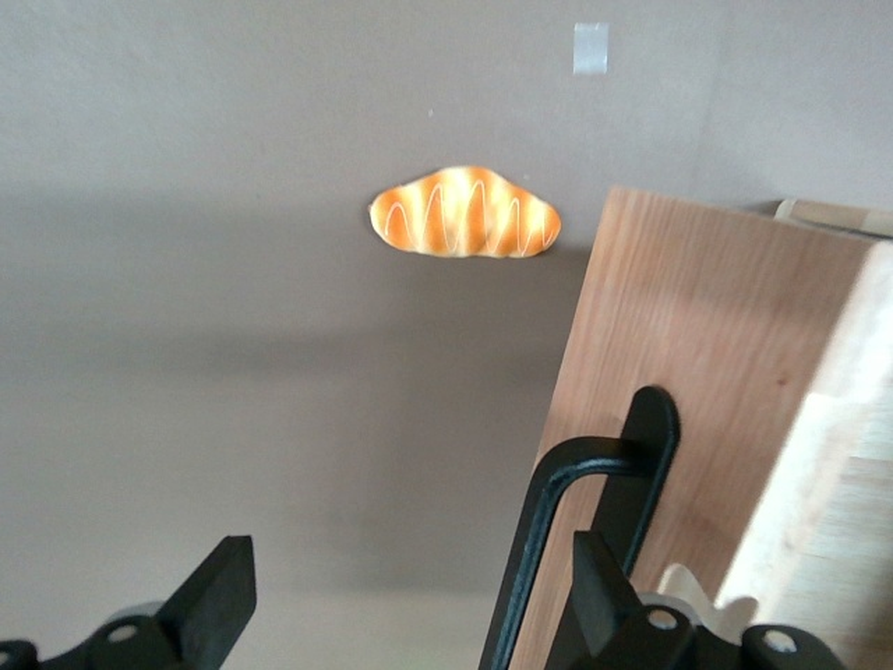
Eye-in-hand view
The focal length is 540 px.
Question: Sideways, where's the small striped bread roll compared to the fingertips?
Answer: Right: 0.6 inches

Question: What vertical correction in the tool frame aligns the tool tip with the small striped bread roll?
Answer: Up: 4.1 inches

